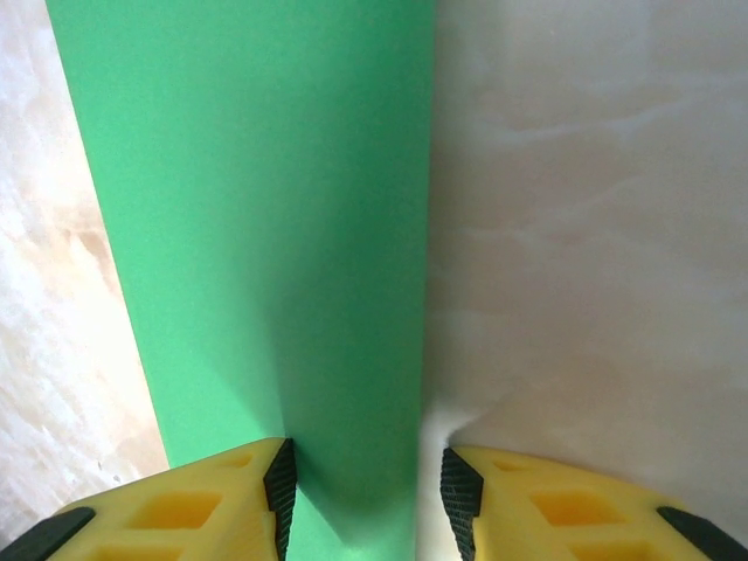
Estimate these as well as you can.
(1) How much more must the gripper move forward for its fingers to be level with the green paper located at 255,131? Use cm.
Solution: Still 1.0 centimetres.
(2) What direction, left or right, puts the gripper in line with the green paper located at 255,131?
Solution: Hmm, left.
